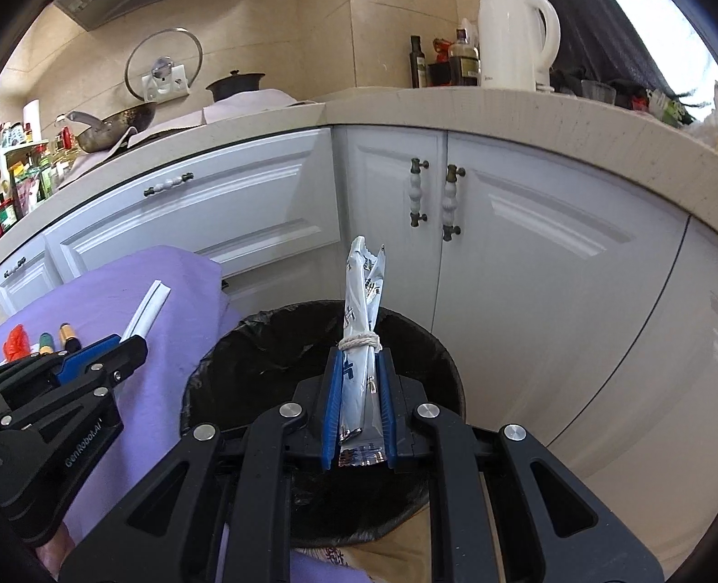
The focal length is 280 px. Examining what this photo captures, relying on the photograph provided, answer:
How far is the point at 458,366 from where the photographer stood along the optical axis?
524 millimetres

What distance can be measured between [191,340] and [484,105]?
1.358 ft

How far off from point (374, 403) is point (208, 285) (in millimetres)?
349

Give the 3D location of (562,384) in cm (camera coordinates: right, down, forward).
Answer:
(28.3, 13.2, 30.3)

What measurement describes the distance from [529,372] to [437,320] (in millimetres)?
219

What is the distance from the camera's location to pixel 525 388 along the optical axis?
0.370 meters

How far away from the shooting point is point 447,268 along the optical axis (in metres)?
0.464

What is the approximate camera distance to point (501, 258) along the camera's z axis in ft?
1.146

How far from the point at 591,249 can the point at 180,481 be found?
1.164 feet

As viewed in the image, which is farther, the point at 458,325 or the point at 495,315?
the point at 458,325

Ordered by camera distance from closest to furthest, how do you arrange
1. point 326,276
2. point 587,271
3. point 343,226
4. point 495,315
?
point 587,271 → point 495,315 → point 343,226 → point 326,276

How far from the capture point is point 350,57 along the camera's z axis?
0.606 metres

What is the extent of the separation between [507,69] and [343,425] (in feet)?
1.929

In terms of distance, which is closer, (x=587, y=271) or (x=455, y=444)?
(x=455, y=444)

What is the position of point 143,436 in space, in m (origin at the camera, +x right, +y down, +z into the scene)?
(-0.133, 0.091, 0.118)

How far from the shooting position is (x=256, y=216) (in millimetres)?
618

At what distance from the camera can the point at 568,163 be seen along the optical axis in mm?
207

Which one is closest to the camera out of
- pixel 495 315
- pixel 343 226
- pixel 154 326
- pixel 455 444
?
pixel 455 444

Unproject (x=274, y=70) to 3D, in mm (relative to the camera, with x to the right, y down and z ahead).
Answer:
(-359, -927, 877)

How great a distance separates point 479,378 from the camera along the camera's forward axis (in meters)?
0.474

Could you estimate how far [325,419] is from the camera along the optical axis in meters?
0.076

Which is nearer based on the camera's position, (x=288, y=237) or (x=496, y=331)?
(x=496, y=331)

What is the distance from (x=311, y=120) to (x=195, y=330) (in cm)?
55.5
